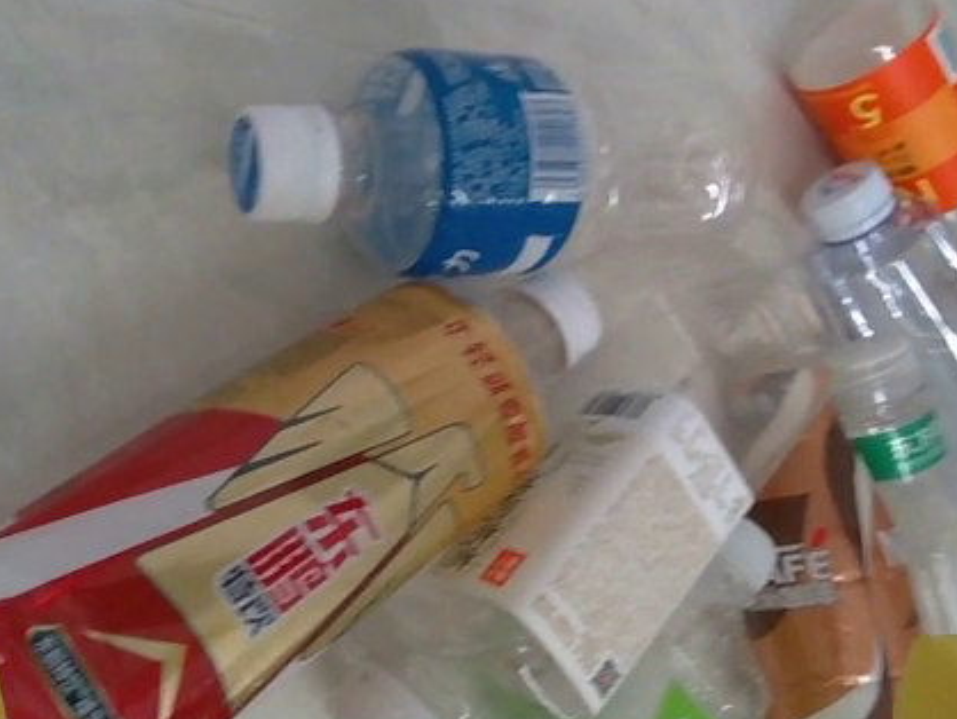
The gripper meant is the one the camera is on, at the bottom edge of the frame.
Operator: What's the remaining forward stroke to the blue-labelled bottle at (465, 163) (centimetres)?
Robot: 15.7 centimetres
